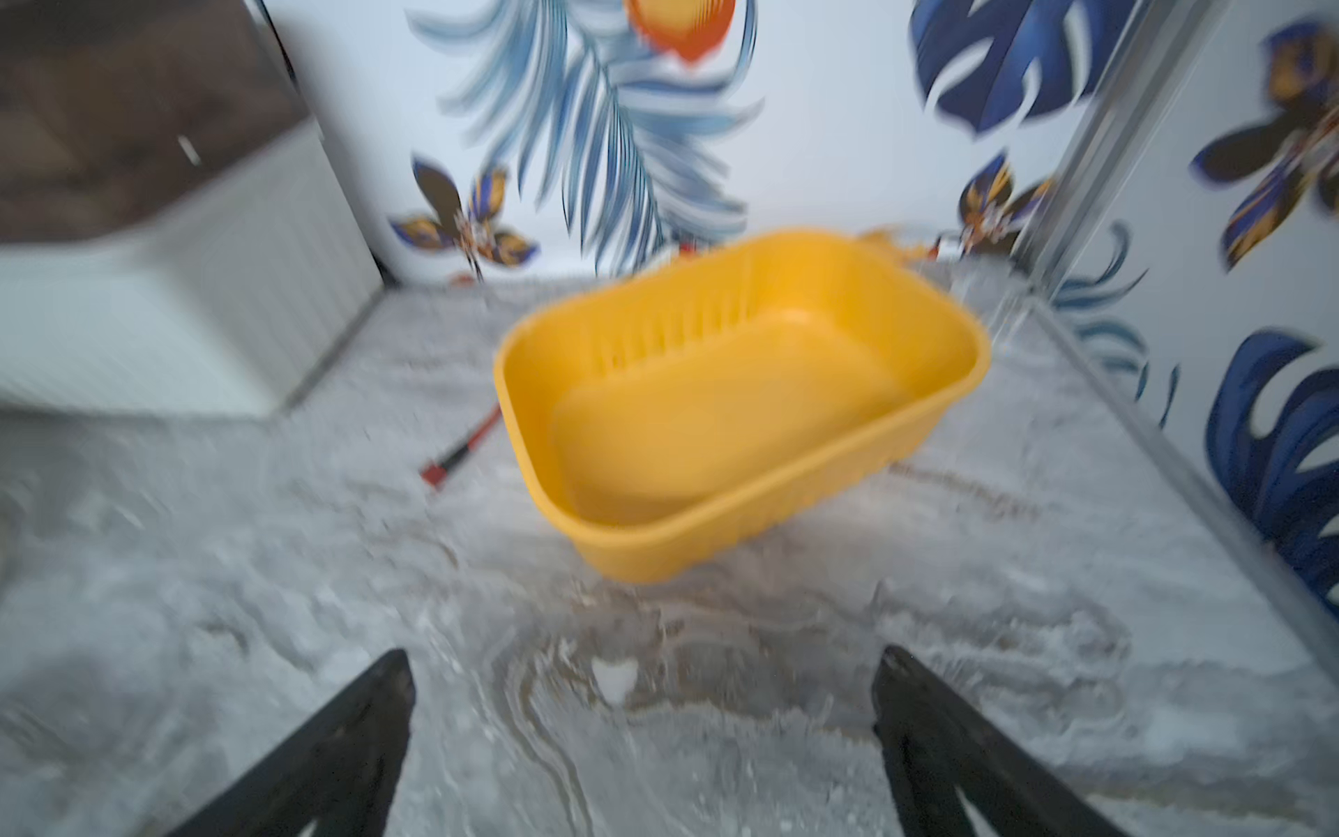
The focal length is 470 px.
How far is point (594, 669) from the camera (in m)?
0.215
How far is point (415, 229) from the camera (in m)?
0.444
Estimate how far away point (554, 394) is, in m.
0.318
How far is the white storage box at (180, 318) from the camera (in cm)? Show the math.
Actual span ≈ 12.8 cm
Endpoints: (142, 224), (221, 415)
Apparent span = √((221 − 142)² + (415 − 224)²) = 207 px
Depth = focal length × actual span / apparent span = 470 × 12.8 / 207 = 29.1 cm
